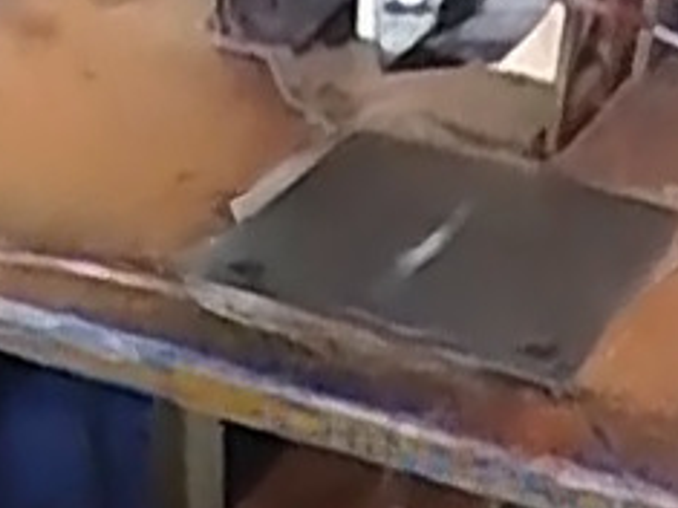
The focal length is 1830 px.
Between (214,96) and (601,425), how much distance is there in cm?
26.0

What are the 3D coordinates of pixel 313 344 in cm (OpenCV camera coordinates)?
(-0.8, 2.7, 53.9)

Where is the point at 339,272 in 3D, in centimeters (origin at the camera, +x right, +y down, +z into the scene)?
(0.0, 0.6, 55.4)

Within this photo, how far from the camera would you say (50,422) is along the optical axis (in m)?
1.119

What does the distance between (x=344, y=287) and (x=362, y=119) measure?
0.460 ft

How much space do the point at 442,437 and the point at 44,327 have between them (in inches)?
4.78

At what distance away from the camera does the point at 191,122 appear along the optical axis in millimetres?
697

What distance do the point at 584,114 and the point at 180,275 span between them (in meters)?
0.208

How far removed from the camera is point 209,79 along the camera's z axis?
27.79 inches

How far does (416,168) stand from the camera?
623 millimetres

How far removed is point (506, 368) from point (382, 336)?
0.138ft

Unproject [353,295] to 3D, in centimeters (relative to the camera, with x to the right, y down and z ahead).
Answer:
(0.4, 1.3, 55.2)

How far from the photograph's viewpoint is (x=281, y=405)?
51.1cm

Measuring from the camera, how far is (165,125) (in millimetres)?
696

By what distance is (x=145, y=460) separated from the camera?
44.25 inches

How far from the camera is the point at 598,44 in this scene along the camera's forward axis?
0.728 m

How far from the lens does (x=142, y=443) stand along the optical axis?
1.121 meters
